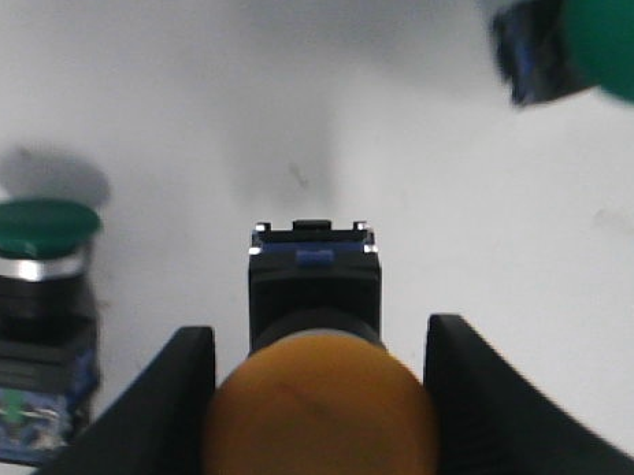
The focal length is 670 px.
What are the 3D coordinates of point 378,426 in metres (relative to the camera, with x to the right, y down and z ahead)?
(0.008, 0.026, 0.094)

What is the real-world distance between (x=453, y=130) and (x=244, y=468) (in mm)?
157

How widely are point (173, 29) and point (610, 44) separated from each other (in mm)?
140

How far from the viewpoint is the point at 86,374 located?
229 mm

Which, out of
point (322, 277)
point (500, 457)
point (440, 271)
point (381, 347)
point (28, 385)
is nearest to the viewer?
point (500, 457)

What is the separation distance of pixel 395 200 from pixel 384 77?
4.2 cm

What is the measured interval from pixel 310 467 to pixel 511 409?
0.029 m

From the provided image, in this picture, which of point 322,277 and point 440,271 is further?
point 440,271

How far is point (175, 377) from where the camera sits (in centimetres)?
9.3

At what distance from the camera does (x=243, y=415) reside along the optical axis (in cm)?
9.5

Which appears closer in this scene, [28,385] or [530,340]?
[28,385]

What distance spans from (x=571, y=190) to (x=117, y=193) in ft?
0.512

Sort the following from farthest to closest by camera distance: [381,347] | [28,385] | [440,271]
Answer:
[440,271] > [28,385] > [381,347]

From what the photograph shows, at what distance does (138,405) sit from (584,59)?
11.8 cm

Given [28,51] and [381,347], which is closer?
[381,347]

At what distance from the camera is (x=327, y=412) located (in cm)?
9.3

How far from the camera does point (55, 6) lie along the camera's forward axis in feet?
0.736

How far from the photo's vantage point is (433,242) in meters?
0.232

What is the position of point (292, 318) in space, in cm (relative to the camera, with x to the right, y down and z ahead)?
(-0.5, 1.5, 12.9)

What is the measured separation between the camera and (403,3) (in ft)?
0.709

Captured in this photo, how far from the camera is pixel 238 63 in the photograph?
0.224 m

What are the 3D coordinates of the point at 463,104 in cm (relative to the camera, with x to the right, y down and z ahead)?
(4.9, -4.5, 22.2)

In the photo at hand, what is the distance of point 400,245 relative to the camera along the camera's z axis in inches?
9.17
